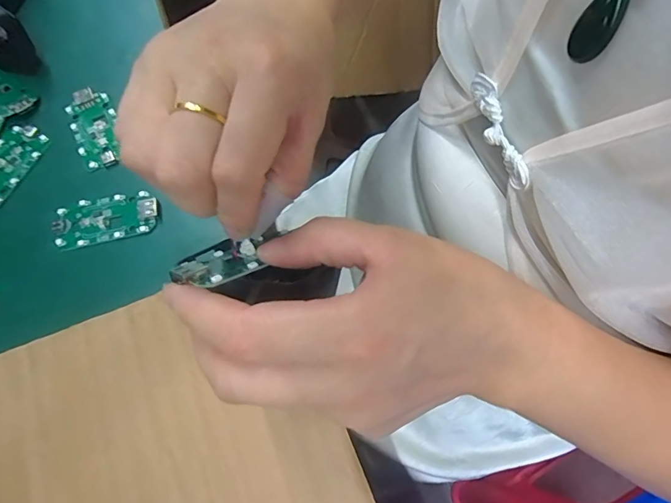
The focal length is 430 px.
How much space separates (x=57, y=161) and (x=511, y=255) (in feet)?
0.990

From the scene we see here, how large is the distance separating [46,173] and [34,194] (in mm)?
17

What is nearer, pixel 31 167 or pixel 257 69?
pixel 257 69

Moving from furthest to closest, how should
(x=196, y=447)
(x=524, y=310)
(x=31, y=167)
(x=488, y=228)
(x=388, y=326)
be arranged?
(x=31, y=167)
(x=488, y=228)
(x=196, y=447)
(x=524, y=310)
(x=388, y=326)

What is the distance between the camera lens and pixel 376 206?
13.78 inches

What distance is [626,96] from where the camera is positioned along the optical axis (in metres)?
0.160

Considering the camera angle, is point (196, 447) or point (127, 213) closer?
point (196, 447)

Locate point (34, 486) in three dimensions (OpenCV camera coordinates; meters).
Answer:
(-0.148, 0.117, 0.225)

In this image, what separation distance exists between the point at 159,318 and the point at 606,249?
0.232 metres

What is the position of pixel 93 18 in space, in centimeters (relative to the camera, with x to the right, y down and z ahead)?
(-19.0, -18.4, 35.4)

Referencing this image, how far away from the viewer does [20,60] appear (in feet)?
1.098

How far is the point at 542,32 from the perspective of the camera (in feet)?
0.605

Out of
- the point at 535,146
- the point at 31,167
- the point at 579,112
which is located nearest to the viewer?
the point at 579,112

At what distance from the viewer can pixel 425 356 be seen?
0.144 m

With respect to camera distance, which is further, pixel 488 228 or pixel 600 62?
pixel 488 228

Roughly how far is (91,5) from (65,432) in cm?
32.3

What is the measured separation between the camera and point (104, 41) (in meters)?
0.343

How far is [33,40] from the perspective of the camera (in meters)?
0.338

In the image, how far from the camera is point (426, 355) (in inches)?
5.66

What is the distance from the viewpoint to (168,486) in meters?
0.220

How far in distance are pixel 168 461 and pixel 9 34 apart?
313 millimetres

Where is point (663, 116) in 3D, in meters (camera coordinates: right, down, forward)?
(0.120, -0.049, 0.149)

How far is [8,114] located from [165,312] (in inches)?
7.46
